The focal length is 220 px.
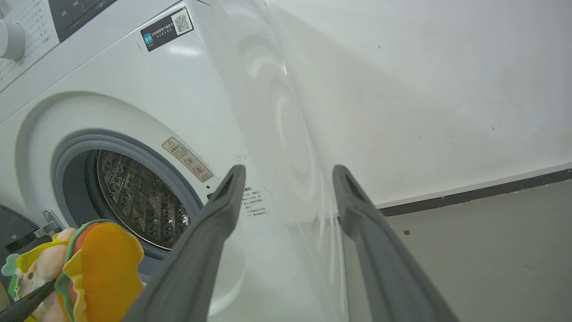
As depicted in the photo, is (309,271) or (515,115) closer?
(309,271)

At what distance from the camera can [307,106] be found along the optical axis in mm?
754

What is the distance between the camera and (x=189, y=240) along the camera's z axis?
6.9 centimetres

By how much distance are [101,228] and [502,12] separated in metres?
1.012

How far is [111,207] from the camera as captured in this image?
527 mm

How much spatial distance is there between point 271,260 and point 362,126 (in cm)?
56.2

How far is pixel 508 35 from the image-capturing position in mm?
582

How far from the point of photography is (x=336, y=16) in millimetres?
650

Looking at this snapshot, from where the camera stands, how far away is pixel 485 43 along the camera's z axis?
1.971ft

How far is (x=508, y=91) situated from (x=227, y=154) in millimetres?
852

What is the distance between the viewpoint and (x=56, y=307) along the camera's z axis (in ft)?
0.768

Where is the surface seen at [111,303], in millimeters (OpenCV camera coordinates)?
(-206, 171, 250)

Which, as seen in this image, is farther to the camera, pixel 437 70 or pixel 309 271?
pixel 437 70

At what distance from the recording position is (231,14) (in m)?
0.329

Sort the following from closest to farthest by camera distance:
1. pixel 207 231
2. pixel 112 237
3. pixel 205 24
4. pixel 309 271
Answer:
1. pixel 207 231
2. pixel 205 24
3. pixel 112 237
4. pixel 309 271

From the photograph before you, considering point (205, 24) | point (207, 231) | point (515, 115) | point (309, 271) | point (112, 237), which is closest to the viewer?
point (207, 231)

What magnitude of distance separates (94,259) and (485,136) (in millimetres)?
994

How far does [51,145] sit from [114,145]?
0.155 meters

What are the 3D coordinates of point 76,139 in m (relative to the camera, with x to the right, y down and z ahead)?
(-0.344, -0.034, 0.351)

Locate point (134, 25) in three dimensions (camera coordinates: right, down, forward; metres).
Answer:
(-0.173, -0.155, 0.246)

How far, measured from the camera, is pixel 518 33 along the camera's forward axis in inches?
22.64

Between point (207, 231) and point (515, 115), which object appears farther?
point (515, 115)
